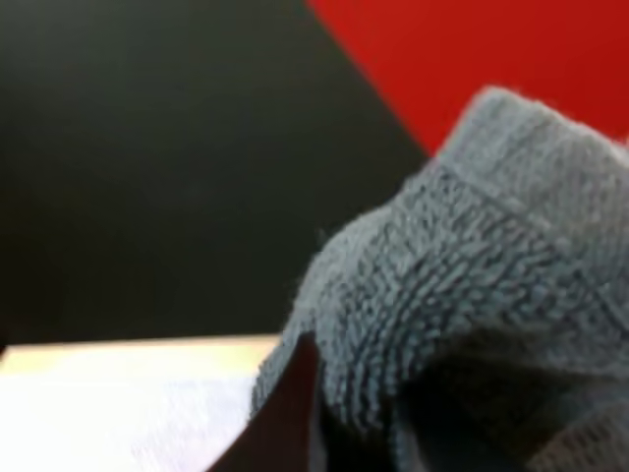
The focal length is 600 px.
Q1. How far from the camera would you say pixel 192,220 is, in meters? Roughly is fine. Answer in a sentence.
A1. Seen from the camera, pixel 192,220 lies at a depth of 0.74 meters.

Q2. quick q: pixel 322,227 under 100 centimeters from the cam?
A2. yes

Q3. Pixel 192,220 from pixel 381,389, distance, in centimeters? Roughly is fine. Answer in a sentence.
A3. Measured in 3D, the distance from pixel 192,220 to pixel 381,389 is 67 centimeters.

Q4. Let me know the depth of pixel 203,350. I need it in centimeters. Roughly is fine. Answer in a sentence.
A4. The distance between the lens and pixel 203,350 is 62 centimeters.

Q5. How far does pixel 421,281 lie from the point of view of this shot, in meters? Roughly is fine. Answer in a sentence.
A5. The estimated depth of pixel 421,281 from the camera is 0.09 meters.

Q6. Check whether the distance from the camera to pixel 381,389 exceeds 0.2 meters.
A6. no

